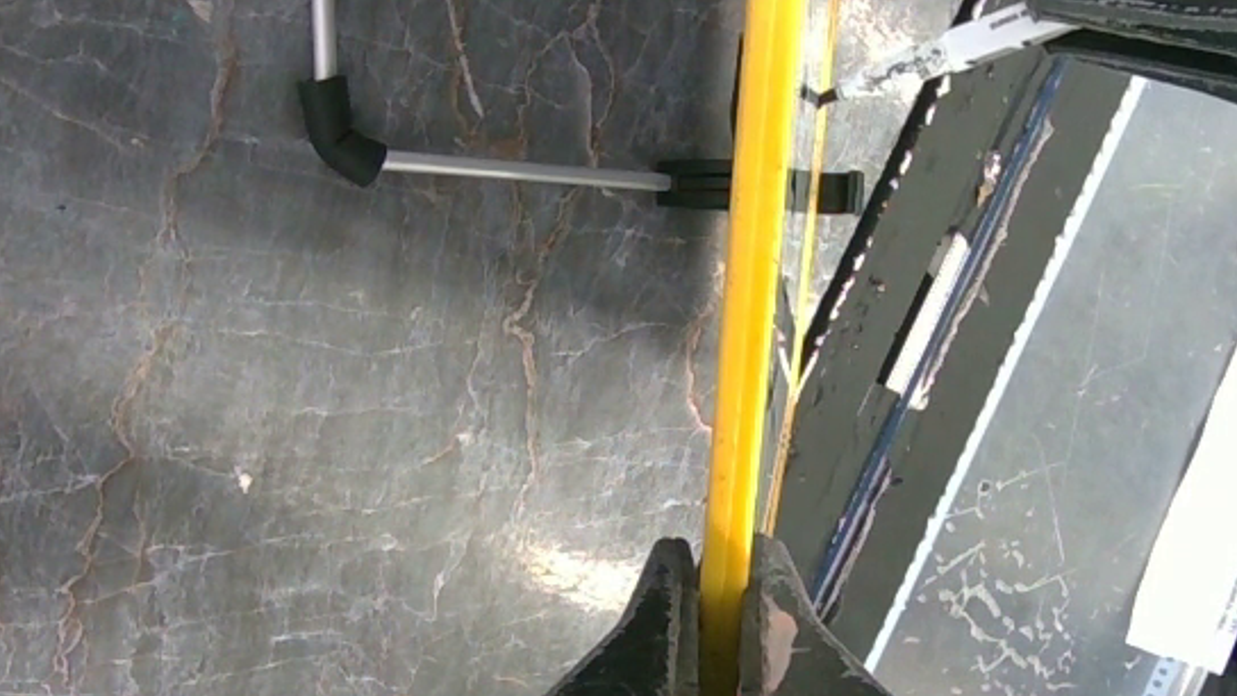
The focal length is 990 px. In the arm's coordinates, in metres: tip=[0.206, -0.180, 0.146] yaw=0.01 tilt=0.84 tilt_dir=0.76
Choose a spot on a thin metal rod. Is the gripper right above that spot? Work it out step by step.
Thin metal rod: at (401, 162)
Where the gripper would land: (371, 367)
Gap right in the image ~ 0.013 m
Gap up in the image ~ 0.051 m
Image right, in the arm's axes = (cos(yaw), sin(yaw)) = (cos(0.01), sin(0.01)) = (1.000, 0.010)
Image up, in the arm's axes = (-sin(yaw), cos(yaw)) = (-0.010, 1.000)
Move = gap right * image right + gap up * image up = 0.013 * (1.000, 0.010) + 0.051 * (-0.010, 1.000) = (0.012, 0.051) m
New position = tip + move = (0.206, -0.180) + (0.012, 0.051) = (0.218, -0.129) m
Length of the move = sqrt(0.012**2 + 0.051**2) = 0.052 m
Lined up (within 0.02 m)? 0.052 >= 0.02, so no
